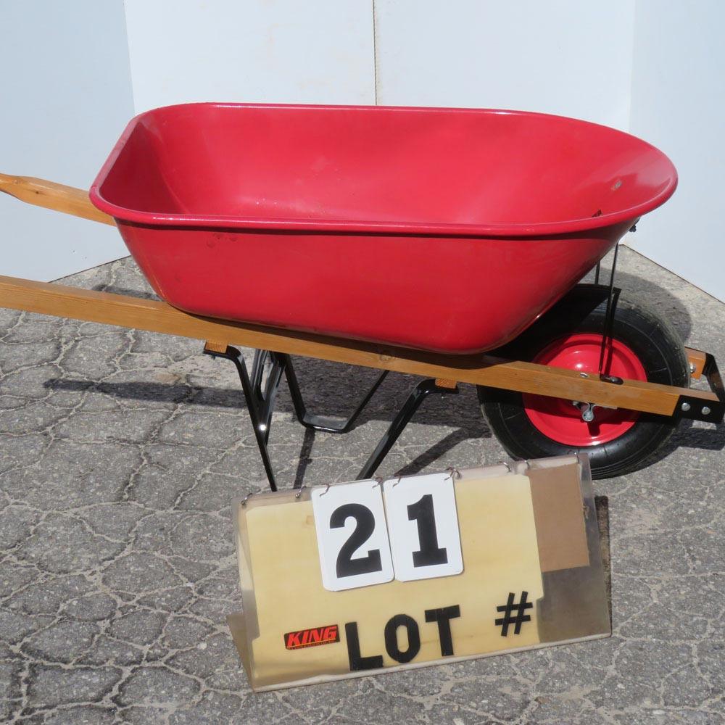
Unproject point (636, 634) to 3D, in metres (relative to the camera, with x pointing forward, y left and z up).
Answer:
(2.47, -0.69, -0.68)

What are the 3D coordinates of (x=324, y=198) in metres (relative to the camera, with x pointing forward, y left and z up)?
(3.17, 0.12, 0.53)

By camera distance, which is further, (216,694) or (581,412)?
(581,412)

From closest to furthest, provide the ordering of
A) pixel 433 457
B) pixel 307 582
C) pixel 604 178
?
pixel 307 582 → pixel 604 178 → pixel 433 457

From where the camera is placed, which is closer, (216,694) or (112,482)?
(216,694)

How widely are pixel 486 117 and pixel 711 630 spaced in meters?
1.58

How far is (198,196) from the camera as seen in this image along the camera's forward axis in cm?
316

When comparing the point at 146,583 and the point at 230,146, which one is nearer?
the point at 146,583

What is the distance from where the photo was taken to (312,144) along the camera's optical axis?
309cm

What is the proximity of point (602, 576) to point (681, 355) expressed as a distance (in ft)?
2.60

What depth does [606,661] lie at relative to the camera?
2.38 metres

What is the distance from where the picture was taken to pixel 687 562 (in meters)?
2.71

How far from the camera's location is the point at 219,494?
9.92ft

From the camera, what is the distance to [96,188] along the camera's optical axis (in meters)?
2.38

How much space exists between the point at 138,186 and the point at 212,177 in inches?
14.3

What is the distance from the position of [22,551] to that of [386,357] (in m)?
1.18

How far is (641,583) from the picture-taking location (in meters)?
2.64

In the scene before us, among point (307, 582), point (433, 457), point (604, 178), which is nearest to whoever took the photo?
point (307, 582)

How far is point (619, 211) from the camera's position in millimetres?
2348

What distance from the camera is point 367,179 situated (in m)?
3.13

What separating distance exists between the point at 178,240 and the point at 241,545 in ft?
2.39

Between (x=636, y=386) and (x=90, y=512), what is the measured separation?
163cm

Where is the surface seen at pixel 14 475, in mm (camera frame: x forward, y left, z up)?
(3117, 1100, -357)
